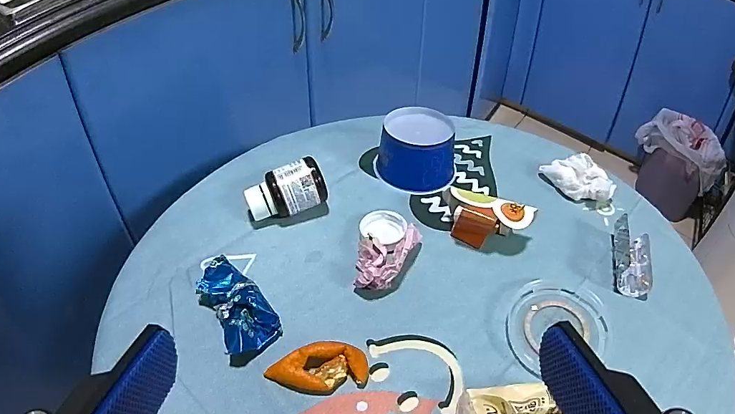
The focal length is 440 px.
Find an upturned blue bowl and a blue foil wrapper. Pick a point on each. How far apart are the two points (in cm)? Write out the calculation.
Upturned blue bowl: at (419, 148), depth ≈ 40.1 cm
Blue foil wrapper: at (237, 307), depth ≈ 31.2 cm
Difference in the image plane ≈ 19.3 cm
Depth difference = 40.1 − 31.2 = 8.9 cm
Distance = √(difference in the image plane² + depth difference²) = √(19.3² + 8.9²) = 21.3 cm
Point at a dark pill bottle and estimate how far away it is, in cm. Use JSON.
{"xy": [287, 195], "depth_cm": 37.7}
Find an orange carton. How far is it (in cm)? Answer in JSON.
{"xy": [484, 222], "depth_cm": 35.3}
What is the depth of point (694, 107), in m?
1.163
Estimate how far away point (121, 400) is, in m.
0.077
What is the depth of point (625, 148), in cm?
143.6
